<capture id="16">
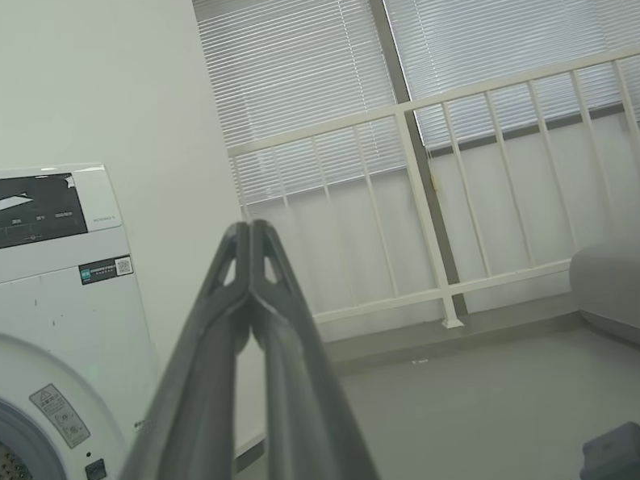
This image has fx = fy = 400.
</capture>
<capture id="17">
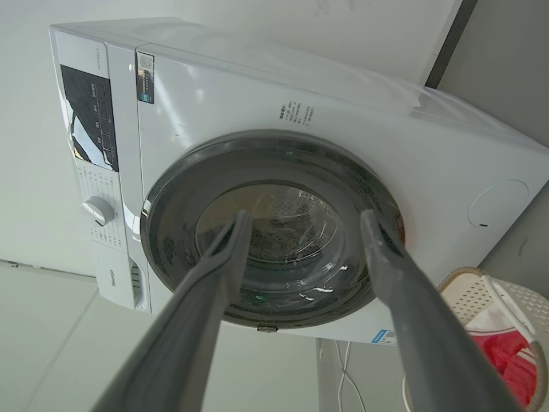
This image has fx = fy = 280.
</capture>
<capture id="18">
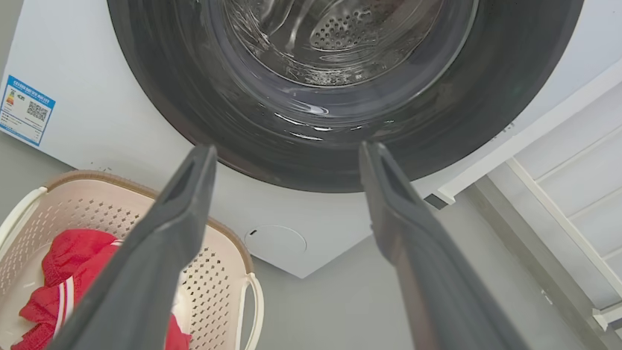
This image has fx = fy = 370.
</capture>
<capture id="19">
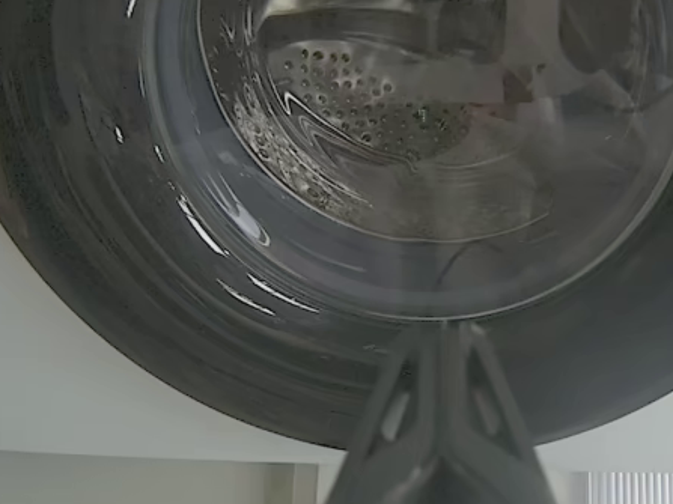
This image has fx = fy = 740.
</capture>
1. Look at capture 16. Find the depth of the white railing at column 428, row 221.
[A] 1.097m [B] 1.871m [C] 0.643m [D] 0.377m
B
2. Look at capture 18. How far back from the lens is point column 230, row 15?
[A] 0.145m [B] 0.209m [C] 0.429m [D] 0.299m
C
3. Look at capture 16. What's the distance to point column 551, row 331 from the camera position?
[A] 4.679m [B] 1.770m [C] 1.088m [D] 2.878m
B
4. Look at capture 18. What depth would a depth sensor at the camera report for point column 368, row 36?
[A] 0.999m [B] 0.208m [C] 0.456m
C
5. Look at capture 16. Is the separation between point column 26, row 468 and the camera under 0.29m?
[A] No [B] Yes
A
